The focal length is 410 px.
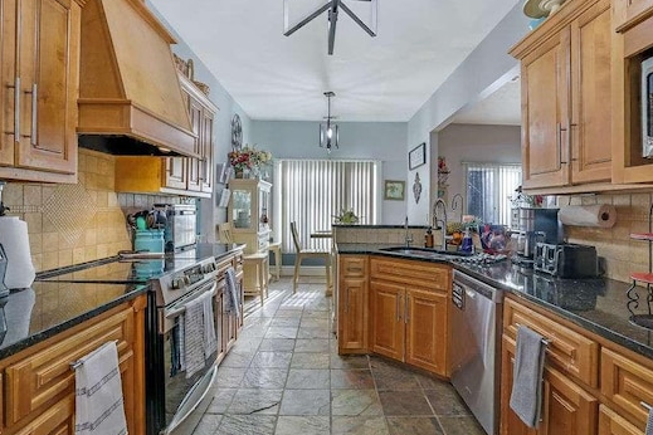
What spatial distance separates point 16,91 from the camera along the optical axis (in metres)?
1.46

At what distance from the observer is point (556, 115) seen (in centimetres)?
211

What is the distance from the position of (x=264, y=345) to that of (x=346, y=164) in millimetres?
4386

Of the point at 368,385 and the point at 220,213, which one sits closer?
the point at 368,385

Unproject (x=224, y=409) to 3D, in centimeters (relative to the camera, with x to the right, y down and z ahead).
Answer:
(-62, 117, 248)

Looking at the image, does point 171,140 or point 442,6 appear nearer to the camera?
point 171,140

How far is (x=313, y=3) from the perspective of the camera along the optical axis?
3.30 metres

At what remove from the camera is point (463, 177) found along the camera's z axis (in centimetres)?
681

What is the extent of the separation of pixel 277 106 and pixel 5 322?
553 centimetres

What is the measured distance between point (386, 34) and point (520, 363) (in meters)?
3.14

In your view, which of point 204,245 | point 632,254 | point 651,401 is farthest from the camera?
point 204,245

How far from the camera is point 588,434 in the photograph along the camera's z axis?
1.27m

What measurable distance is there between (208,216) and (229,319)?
1860mm

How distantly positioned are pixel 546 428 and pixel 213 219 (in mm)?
4193

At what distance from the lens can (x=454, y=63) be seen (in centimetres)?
448

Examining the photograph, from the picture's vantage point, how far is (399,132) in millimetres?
7331

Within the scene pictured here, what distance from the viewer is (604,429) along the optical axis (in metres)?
1.21

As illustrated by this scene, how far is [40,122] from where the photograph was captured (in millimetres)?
1589

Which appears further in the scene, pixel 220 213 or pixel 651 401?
pixel 220 213

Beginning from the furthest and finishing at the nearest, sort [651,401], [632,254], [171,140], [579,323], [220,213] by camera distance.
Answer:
[220,213] > [171,140] > [632,254] > [579,323] > [651,401]

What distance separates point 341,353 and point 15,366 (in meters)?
2.59

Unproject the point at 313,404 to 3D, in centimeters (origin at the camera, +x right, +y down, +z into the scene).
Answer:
(-8, 117, 254)

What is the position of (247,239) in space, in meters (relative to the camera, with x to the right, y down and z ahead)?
(-1.05, 0.30, 5.44)
